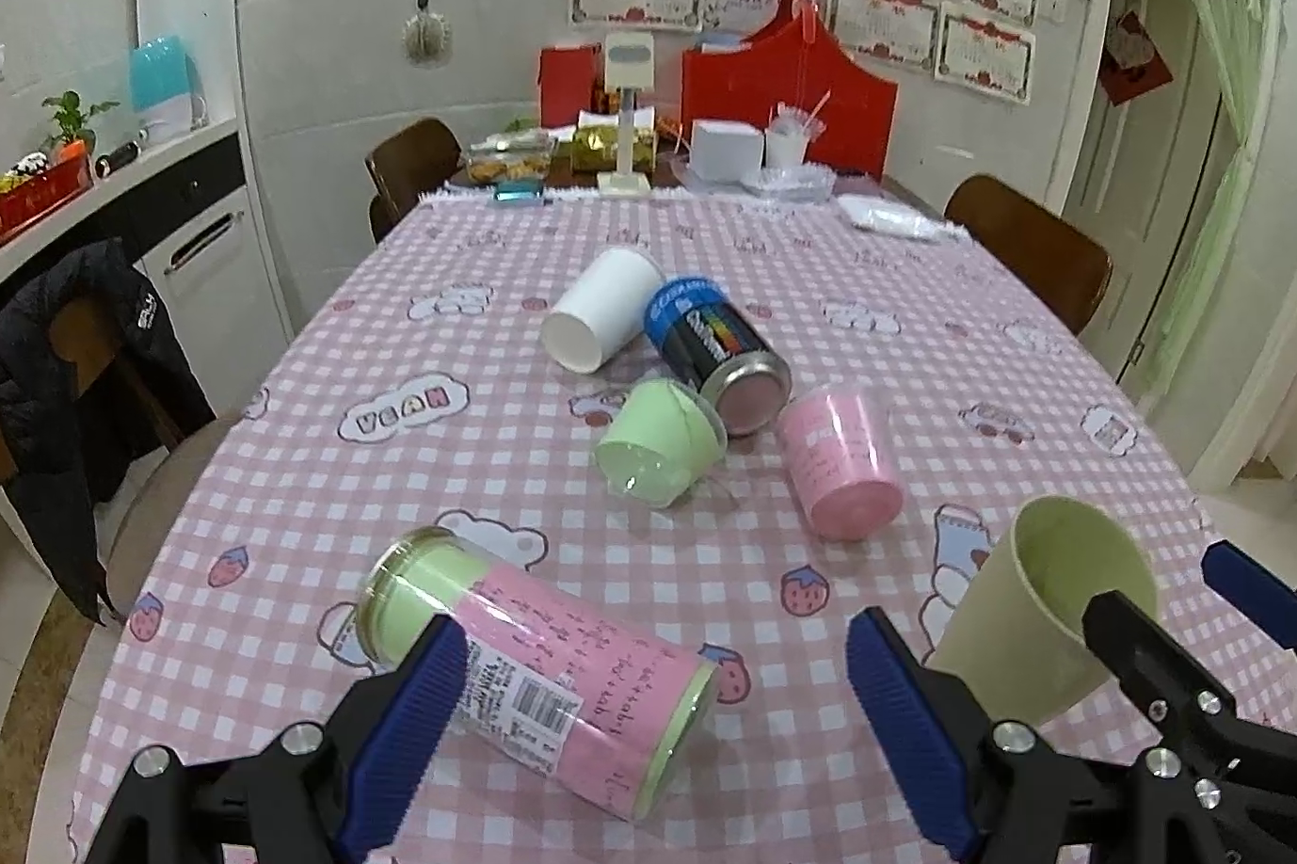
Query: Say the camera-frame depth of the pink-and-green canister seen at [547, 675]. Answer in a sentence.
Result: From where the picture was taken, the pink-and-green canister seen at [547, 675] is about 0.179 metres away.
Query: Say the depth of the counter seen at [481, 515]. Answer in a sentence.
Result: From where the picture was taken, the counter seen at [481, 515] is about 0.314 metres away.
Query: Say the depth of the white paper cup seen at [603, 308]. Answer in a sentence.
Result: From where the picture was taken, the white paper cup seen at [603, 308] is about 0.393 metres away.
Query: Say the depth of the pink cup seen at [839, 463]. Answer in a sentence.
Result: From where the picture was taken, the pink cup seen at [839, 463] is about 0.290 metres away.
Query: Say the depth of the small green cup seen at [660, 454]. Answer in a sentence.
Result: From where the picture was taken, the small green cup seen at [660, 454] is about 0.294 metres away.
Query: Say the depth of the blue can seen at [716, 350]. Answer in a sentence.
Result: From where the picture was taken, the blue can seen at [716, 350] is about 0.340 metres away.
